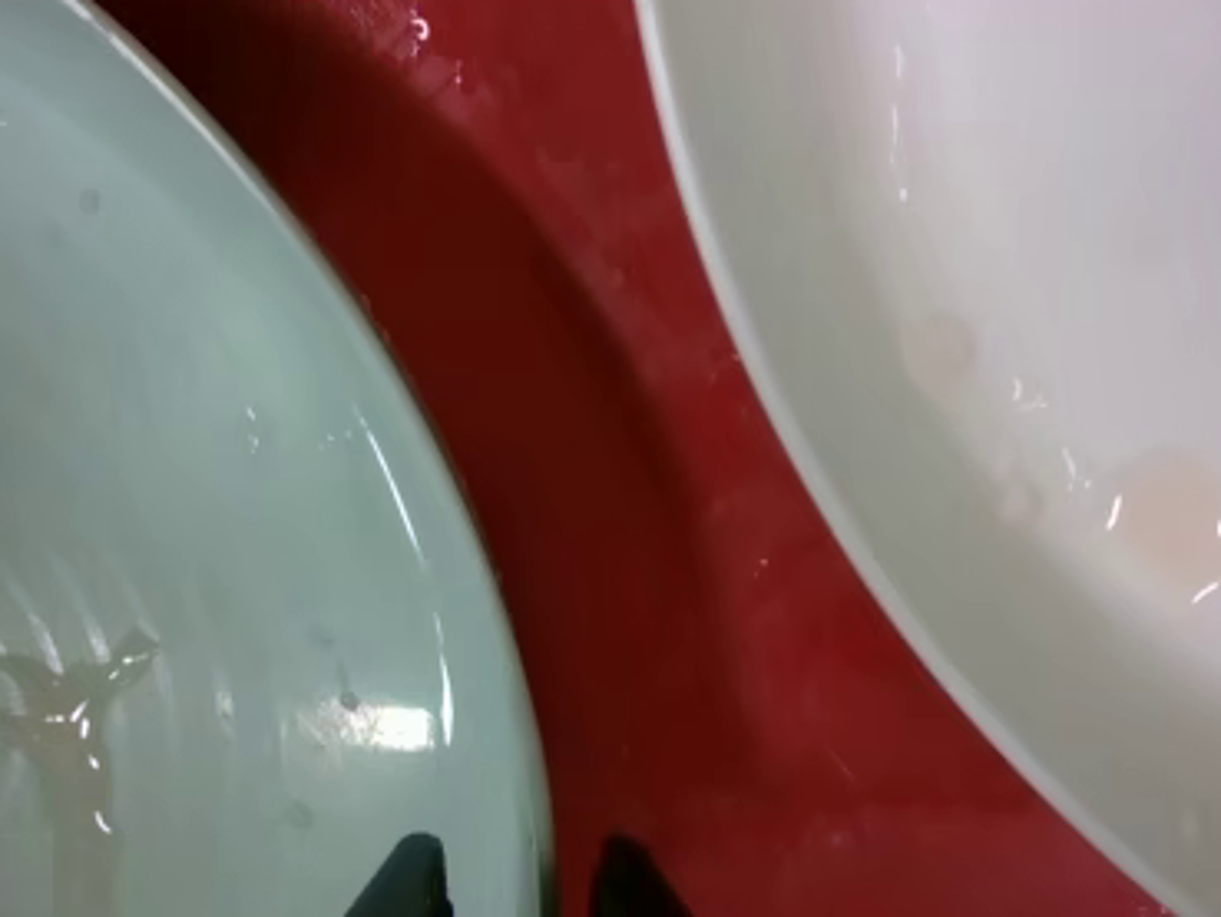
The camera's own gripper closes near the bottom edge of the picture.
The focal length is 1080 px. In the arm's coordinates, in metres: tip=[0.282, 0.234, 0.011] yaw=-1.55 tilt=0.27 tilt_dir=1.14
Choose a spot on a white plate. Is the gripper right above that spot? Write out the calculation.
White plate: at (1130, 150)
Going straight down, the gripper lands at: (543, 819)
Gap right in the picture ~ 0.043 m
Gap up in the picture ~ 0.063 m
Picture right, in the arm's axes = (cos(yaw), sin(yaw)) = (cos(-1.55), sin(-1.55)) = (0.021, -1.000)
Picture up, in the arm's axes = (-sin(yaw), cos(yaw)) = (1.000, 0.021)
Move = gap right * picture right + gap up * picture up = 0.043 * (0.021, -1.000) + 0.063 * (1.000, 0.021) = (0.064, -0.042) m
Target = tip + move = (0.282, 0.234) + (0.064, -0.042) = (0.346, 0.192) m
Length of the move = sqrt(0.064**2 + (-0.042)**2) = 0.077 m
Lined up (within 0.02 m)? 0.077 >= 0.02, so no
